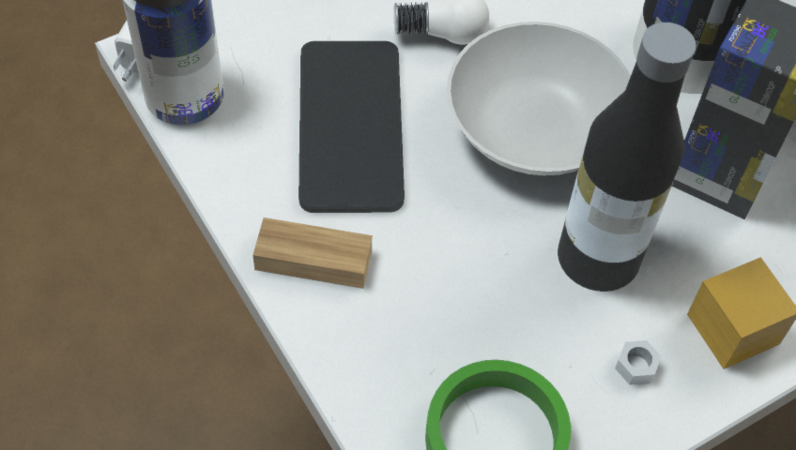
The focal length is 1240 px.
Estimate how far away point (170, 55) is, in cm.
86.7
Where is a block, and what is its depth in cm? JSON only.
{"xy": [313, 252], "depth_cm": 86.0}
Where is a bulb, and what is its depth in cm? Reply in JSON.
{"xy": [444, 19], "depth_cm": 96.4}
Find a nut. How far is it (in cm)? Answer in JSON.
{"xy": [640, 352], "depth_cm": 84.3}
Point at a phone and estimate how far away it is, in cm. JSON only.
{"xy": [350, 127], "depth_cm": 93.5}
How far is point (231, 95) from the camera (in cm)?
95.8
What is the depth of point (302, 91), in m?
0.952
